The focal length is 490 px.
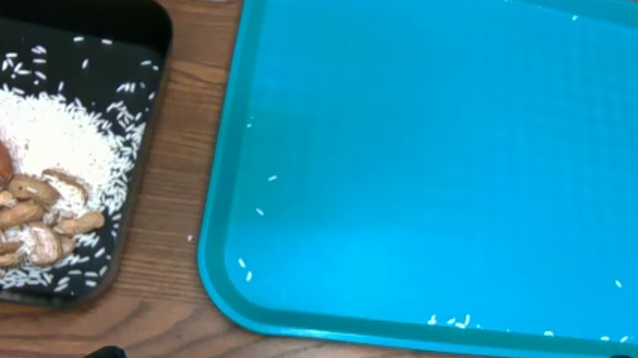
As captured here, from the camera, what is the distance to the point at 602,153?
0.361 metres

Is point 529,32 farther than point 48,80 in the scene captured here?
Yes

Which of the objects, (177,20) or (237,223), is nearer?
(237,223)

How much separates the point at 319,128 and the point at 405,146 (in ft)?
0.200

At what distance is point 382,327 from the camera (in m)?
0.289

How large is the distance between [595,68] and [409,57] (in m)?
0.164

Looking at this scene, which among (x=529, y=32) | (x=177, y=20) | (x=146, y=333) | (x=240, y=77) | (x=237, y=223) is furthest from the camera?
(x=529, y=32)

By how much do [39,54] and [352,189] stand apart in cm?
21.6

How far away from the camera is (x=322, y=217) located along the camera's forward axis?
314 millimetres

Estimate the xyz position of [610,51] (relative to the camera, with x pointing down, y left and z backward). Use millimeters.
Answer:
(-110, -250, -398)

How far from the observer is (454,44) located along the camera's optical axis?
0.377m

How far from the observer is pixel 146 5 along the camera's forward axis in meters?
0.308

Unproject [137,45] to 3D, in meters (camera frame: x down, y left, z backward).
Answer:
(-0.088, 0.120, -0.340)

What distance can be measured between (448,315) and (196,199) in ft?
0.573

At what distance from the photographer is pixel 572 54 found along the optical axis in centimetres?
39.1

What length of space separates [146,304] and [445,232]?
0.191 m

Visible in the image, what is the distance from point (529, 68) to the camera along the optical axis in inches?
14.92

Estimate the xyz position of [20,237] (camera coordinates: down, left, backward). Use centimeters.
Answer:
(3.3, 16.4, -28.2)

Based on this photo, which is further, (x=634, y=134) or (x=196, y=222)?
(x=634, y=134)

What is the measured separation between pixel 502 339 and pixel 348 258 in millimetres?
111

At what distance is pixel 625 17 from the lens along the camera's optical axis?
406 mm

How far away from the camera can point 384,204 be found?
323 mm

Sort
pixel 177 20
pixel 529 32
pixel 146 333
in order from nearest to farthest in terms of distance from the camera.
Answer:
pixel 146 333
pixel 177 20
pixel 529 32
